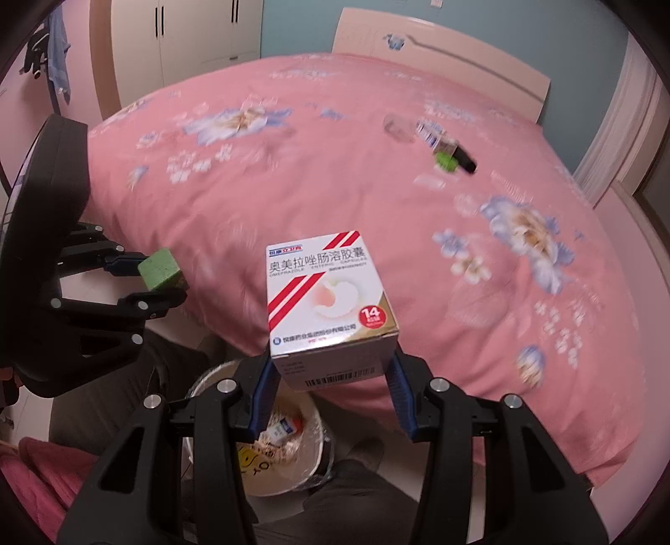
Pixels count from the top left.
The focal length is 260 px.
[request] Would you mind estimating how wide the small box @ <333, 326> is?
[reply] 4.3 centimetres
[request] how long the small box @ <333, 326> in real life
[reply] 6.4 centimetres
